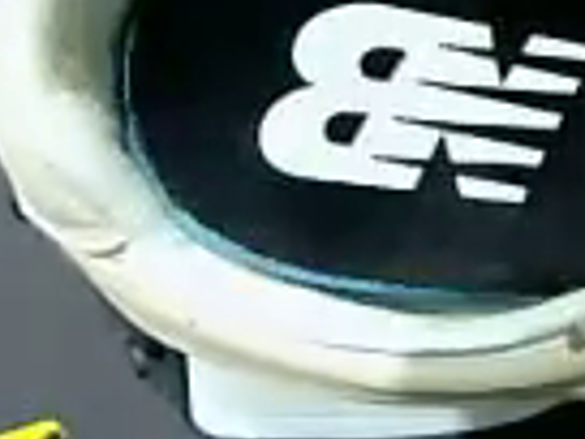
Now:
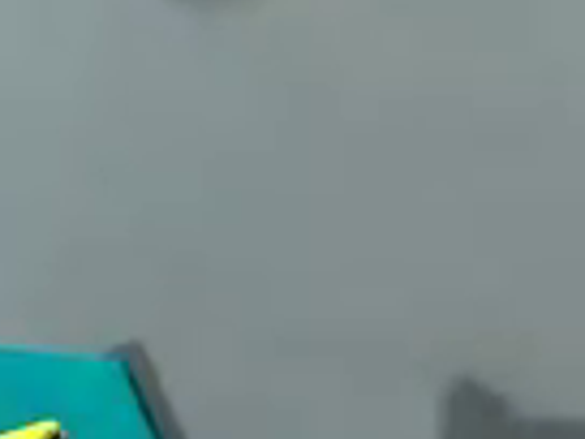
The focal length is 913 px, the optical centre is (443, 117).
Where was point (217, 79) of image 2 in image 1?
out of view
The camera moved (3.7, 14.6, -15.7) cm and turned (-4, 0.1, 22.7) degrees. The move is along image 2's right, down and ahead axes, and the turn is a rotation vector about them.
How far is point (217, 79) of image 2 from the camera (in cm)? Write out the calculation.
Same point in image 1: out of view, so can't triangulate
Depth by eye ≈ 34.6 cm
